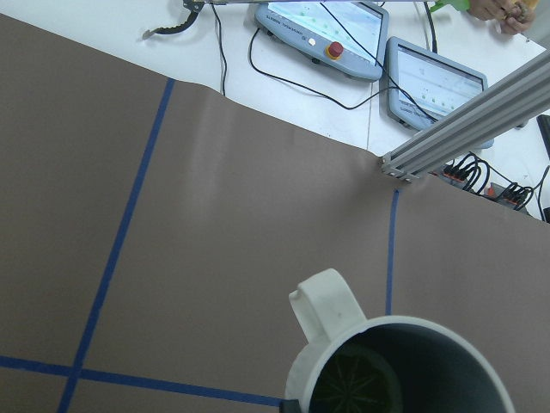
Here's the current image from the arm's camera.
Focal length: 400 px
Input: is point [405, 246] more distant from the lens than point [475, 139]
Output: Yes
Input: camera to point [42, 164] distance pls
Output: Approximately 47.5 cm.
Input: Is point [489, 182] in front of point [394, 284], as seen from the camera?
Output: No
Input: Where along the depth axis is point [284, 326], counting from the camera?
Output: Roughly 53.2 cm from the viewpoint.
